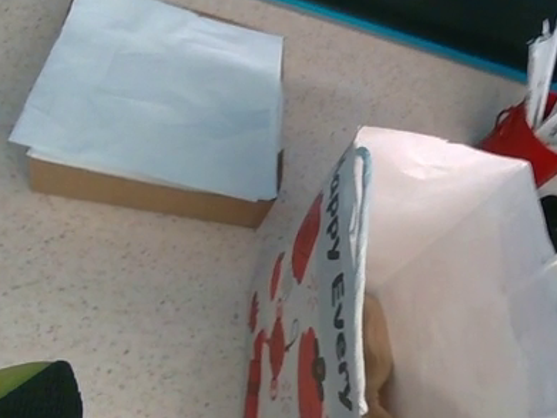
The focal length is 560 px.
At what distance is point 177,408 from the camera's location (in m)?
0.456

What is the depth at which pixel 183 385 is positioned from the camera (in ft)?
1.524

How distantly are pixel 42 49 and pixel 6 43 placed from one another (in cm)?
3.1

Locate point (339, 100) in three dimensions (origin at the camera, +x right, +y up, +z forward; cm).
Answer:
(7.5, 13.0, 66.0)

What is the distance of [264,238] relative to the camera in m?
0.546

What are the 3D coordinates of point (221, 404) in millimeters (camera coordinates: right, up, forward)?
(-45, -160, 467)

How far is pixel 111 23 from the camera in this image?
53.4cm

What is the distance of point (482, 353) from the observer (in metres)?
0.339

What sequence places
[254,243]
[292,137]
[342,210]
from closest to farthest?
[342,210] → [254,243] → [292,137]

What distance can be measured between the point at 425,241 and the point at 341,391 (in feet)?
0.610

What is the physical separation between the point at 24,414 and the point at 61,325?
405 millimetres

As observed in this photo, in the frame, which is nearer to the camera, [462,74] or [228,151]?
[228,151]

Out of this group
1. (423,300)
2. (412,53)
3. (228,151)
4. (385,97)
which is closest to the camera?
(423,300)

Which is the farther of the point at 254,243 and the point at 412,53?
the point at 412,53

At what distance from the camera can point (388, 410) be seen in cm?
44.4

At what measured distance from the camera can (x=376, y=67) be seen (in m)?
0.705

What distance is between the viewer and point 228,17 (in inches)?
26.24

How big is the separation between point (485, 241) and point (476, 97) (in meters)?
0.456

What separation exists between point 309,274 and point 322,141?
1.080 ft

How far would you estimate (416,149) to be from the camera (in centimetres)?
32.4

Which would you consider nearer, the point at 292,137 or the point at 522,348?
the point at 522,348

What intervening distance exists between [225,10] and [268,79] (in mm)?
162

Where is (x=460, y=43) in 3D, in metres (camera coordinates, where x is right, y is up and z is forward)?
(0.267, 0.242, 0.780)
